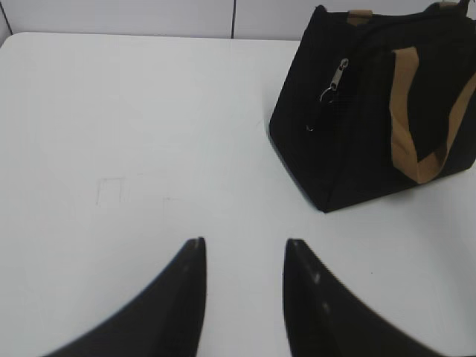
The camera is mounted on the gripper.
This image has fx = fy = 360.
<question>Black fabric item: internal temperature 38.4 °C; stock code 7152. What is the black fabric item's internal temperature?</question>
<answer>38.4 °C</answer>
<question>How much more forward travel do the fingers need to be level with the spot near <337, 79>?</question>
<answer>282 mm</answer>
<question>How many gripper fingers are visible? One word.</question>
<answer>Two</answer>
<question>In the camera on the hand, the spot near <337, 79> is how much up or down from the gripper center line?</question>
<answer>up 24 mm</answer>
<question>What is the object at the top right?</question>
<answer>It is a black fabric item with tan trim, like a bag or pouch.</answer>
<question>Would you say the spot near <337, 79> is left or right of the gripper?</question>
<answer>right</answer>
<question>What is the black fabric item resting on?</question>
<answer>It is resting on a white surface.</answer>
